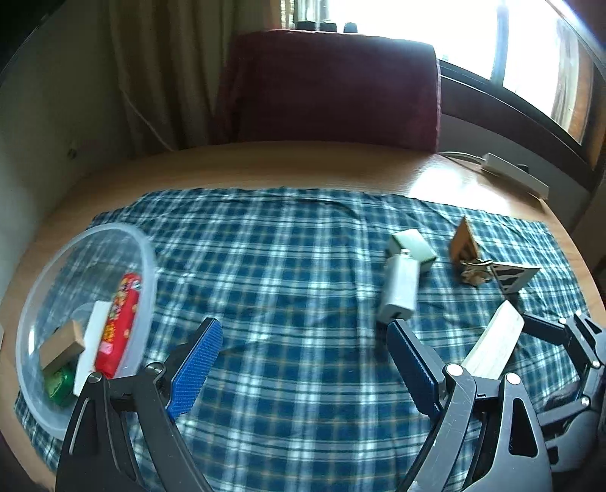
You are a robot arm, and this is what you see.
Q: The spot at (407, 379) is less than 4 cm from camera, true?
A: no
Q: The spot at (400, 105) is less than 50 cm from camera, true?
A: yes
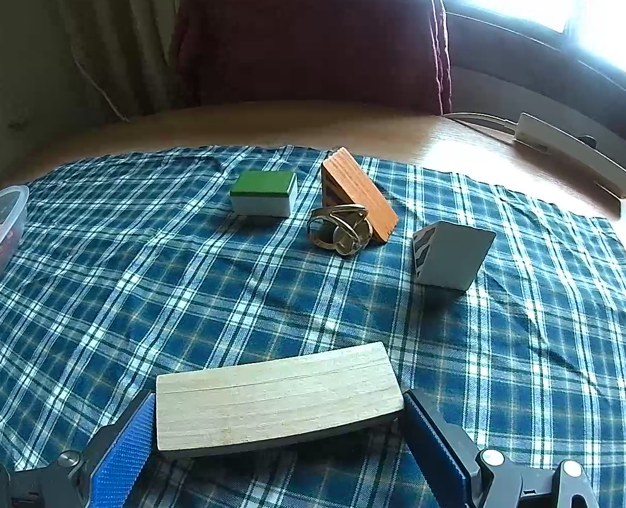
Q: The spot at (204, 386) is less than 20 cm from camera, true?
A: yes
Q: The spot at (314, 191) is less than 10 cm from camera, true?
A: no
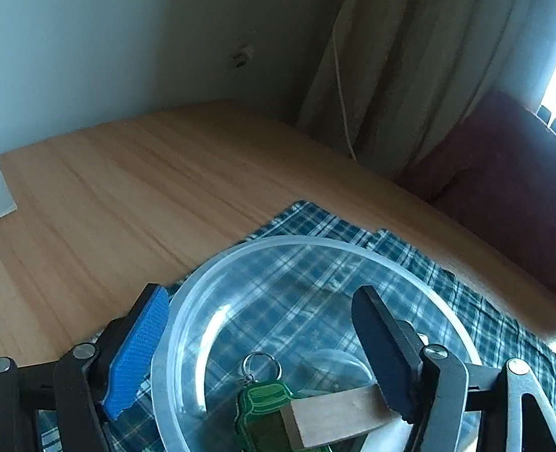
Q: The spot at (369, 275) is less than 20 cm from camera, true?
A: no
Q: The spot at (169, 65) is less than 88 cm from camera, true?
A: yes
